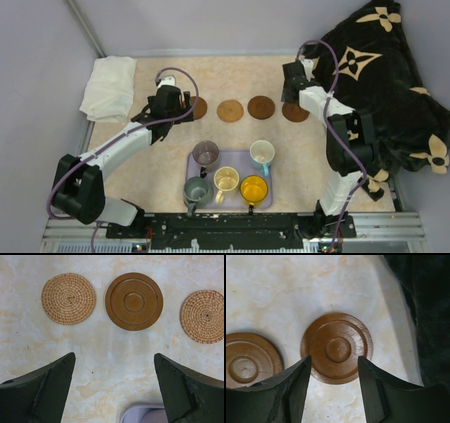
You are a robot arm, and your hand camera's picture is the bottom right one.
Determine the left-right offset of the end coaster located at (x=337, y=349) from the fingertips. right by 0.4 centimetres
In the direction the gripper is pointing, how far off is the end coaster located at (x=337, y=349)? 4.4 centimetres
